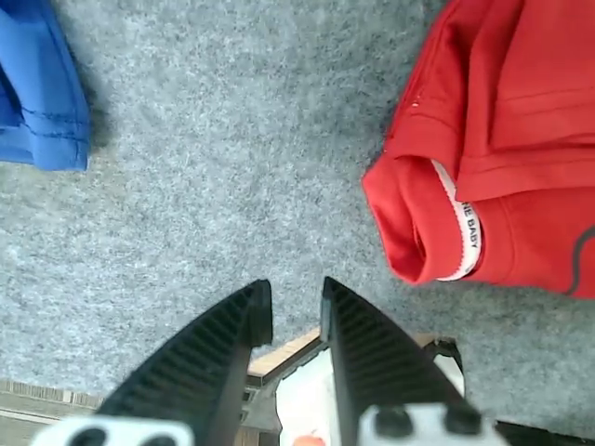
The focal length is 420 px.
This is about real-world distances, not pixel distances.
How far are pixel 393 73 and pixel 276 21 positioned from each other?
39 millimetres

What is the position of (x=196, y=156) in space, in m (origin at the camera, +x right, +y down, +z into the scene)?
(-0.031, -0.021, 0.140)

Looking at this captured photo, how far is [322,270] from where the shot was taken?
17.1 cm

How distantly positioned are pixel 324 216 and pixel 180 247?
55 mm

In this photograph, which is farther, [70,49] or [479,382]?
[479,382]

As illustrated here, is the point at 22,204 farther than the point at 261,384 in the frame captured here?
No

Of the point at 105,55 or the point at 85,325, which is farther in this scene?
the point at 85,325

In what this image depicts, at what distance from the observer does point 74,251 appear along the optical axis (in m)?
0.155

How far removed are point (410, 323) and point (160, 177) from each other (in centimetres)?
12.5

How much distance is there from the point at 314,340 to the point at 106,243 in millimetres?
98

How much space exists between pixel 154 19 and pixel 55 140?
0.043m

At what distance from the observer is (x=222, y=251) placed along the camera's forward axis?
0.528 feet

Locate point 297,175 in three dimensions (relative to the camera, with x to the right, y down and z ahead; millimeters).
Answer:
(2, -16, 147)

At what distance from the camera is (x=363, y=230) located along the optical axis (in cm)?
16.2

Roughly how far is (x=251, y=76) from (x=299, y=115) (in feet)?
0.064

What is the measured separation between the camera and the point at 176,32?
119mm

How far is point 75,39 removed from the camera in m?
0.117

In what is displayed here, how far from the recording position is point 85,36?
11.7 cm

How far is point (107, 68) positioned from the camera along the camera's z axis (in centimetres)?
12.2

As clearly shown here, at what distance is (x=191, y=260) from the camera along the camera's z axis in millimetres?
162

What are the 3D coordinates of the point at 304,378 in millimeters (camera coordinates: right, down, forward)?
(7, 72, 193)
